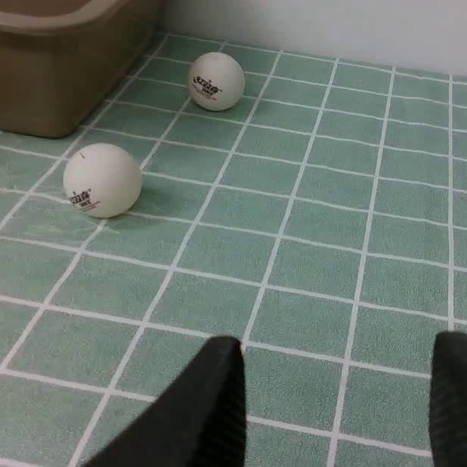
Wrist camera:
> How much is the width of the table tennis ball at pixel 103,174? Give it in cm. Number only.
4
> So how far away from us is the table tennis ball at pixel 103,174 in this picture? Give it in cm. Number only.
36
